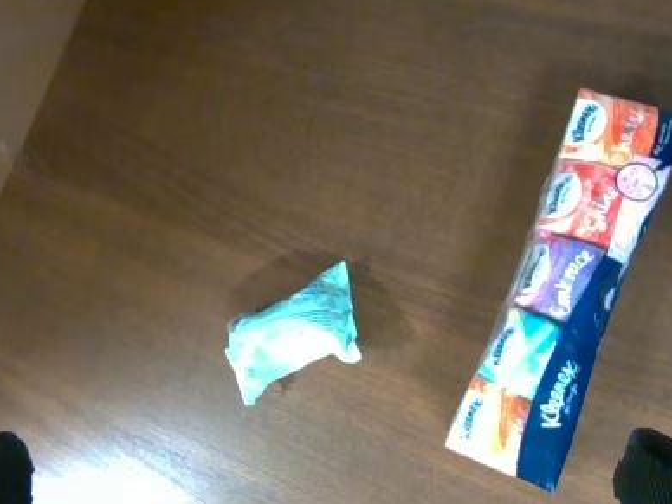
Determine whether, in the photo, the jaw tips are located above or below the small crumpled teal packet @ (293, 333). below
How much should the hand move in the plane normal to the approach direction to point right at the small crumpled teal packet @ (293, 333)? left 0.040 m / down 0.167 m
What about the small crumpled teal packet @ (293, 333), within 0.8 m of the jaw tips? yep
